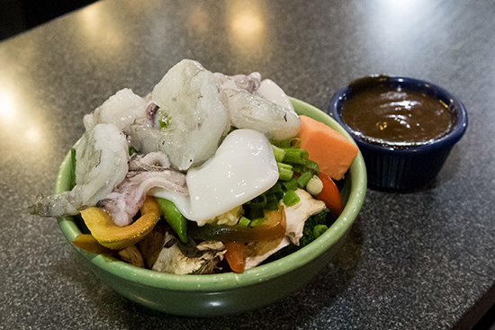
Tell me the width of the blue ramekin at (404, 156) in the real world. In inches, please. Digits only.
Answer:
3.1
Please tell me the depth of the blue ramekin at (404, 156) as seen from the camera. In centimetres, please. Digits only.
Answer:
39.2
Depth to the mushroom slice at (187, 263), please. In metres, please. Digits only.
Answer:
0.306
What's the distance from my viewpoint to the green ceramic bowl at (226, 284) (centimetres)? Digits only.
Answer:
28.4
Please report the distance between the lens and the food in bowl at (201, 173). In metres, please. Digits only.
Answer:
0.307
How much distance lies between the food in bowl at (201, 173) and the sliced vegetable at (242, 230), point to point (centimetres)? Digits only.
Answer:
3.4
